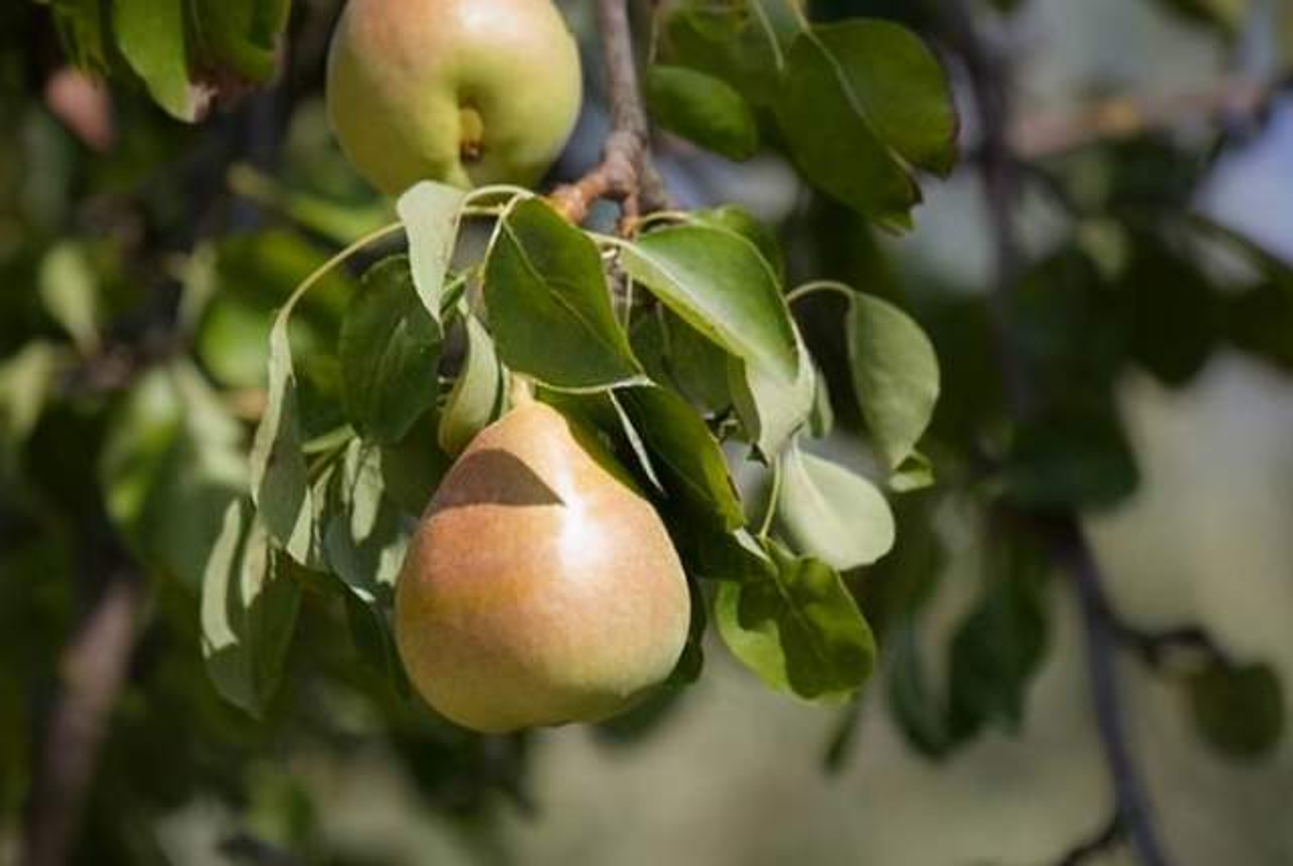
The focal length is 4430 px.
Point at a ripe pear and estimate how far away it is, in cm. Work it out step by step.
Position in the image: (538, 584)
Edge pixels: (530, 725), (546, 406)
Size in pixels = √((546 - 530)² + (725 - 406)²) = 319 px
True size ≈ 7.9 cm
Distance from the camera = focal length · true size / size in pixels = 4430 · 7.9 / 319 = 109.7 cm
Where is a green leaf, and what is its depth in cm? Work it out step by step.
Position in the image: (283, 459)
Edge pixels: (275, 321), (295, 560)
Size in pixels = √((295 - 275)² + (560 - 321)²) = 240 px
True size ≈ 6.1 cm
Distance from the camera = focal length · true size / size in pixels = 4430 · 6.1 / 240 = 112.6 cm
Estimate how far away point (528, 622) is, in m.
1.08
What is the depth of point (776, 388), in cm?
114.8
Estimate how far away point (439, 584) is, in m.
1.08
